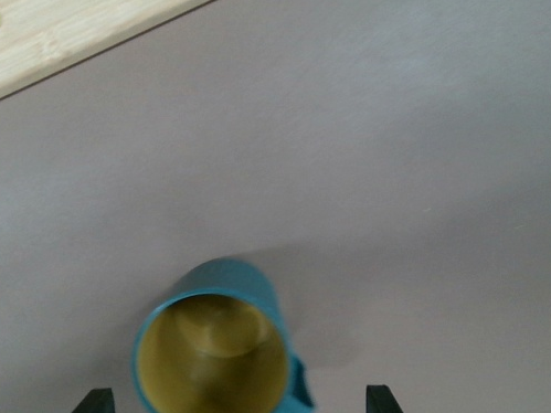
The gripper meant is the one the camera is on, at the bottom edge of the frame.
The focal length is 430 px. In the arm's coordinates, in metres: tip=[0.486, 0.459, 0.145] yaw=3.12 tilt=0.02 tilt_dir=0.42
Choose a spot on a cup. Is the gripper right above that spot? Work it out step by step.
Cup: at (216, 352)
Spot straight below the gripper: (255, 296)
Gap right in the image ≈ -0.028 m
Gap up in the image ≈ -0.041 m
Image right, in the arm's axes = (cos(yaw), sin(yaw)) = (cos(3.12), sin(3.12)) = (-1.000, 0.022)
Image up, in the arm's axes = (-sin(yaw), cos(yaw)) = (-0.022, -1.000)
Move = gap right × image right + gap up × image up = -0.028 × (-1.000, 0.022) + (-0.041) × (-0.022, -1.000) = (0.029, 0.040) m
Target = tip + move = (0.486, 0.459) + (0.029, 0.040) = (0.515, 0.499) m
Distance to move = √(0.029² + 0.040²) = 0.049 m
Lined up (within 0.02 m)? 0.049 ≥ 0.02, so no
